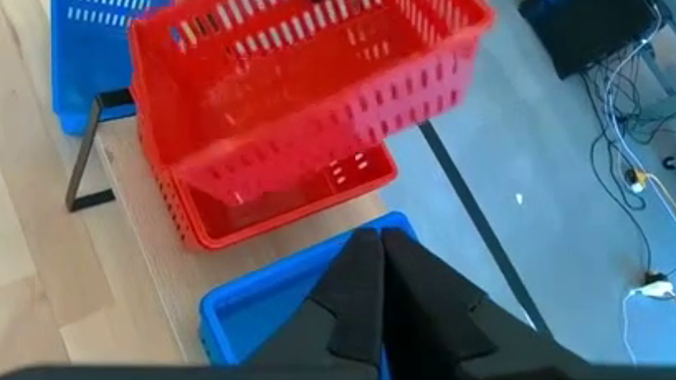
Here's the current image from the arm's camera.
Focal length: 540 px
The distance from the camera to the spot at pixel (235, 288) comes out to 27.5 centimetres.
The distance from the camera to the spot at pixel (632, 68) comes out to 304.0 centimetres.
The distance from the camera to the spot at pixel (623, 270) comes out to 232.1 centimetres.
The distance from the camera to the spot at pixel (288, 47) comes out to 32.6 centimetres.
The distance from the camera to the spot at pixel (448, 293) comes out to 7.9 centimetres.
